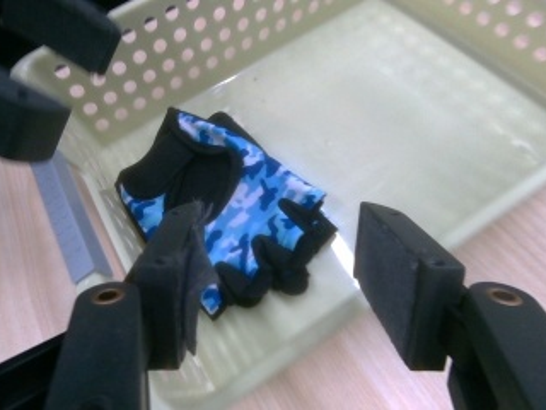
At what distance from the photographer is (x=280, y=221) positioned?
199mm

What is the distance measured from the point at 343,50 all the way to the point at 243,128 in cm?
10.1

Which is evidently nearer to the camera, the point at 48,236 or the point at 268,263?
the point at 268,263

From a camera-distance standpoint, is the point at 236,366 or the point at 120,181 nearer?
the point at 236,366

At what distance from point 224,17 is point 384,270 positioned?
0.220 meters

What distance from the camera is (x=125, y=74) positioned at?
235 mm

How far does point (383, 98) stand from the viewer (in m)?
0.262

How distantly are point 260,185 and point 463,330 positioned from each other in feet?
0.492

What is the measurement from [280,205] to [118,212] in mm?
97

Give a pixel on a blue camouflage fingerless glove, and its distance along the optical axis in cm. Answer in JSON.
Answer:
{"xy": [227, 195], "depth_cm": 20.7}

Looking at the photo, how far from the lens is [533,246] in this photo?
0.686 feet

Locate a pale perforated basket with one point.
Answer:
[502,195]

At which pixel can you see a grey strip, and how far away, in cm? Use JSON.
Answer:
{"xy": [60, 224], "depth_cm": 14.8}

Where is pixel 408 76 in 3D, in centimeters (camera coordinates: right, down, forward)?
(9.5, -9.1, 26.9)

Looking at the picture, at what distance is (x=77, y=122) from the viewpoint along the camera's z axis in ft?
0.778

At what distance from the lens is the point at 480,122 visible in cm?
24.6

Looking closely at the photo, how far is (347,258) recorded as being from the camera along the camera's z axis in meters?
0.214

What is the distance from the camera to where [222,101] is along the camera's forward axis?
10.84 inches

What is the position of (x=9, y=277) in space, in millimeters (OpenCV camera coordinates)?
(-171, 47, 228)

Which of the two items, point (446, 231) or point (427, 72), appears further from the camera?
point (427, 72)
